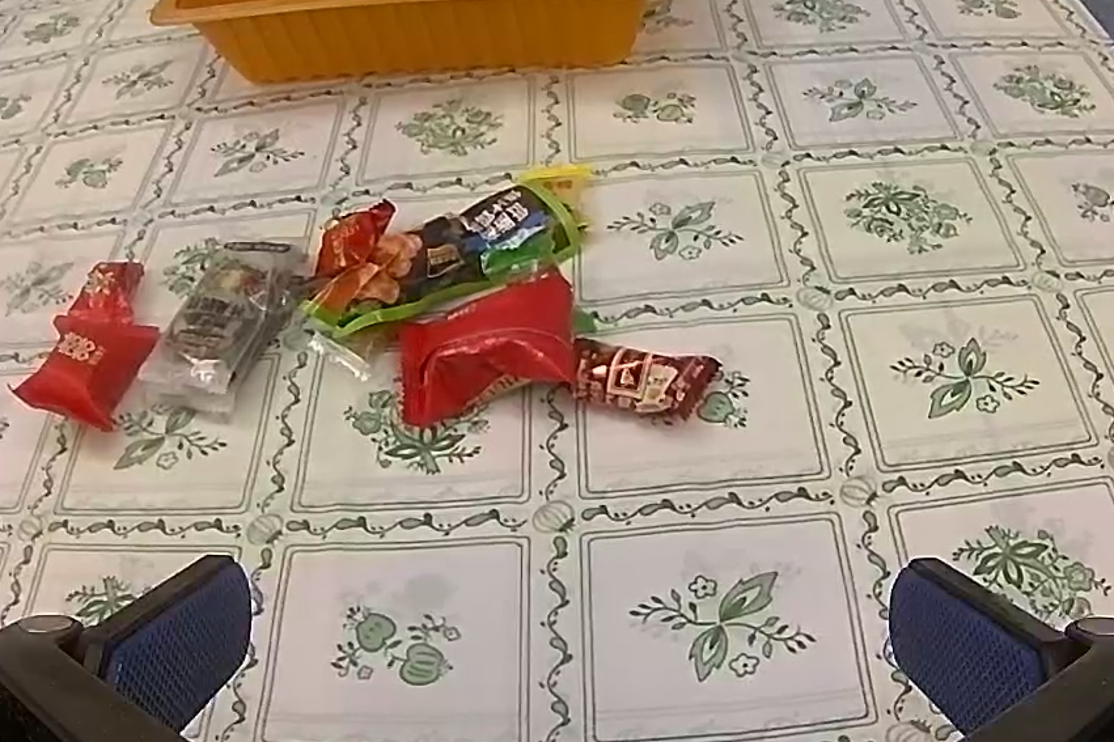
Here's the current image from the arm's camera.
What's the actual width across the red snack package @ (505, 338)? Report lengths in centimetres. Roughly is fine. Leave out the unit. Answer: 3
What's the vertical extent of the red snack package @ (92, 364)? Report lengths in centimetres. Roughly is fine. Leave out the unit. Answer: 3
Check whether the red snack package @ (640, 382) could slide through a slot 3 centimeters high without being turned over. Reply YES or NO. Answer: YES
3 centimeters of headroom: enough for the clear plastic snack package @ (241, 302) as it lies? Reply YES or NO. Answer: YES
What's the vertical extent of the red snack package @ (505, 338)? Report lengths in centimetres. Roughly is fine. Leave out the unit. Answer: 3
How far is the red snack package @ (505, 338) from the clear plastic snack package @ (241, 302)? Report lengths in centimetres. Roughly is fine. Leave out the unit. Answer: 11
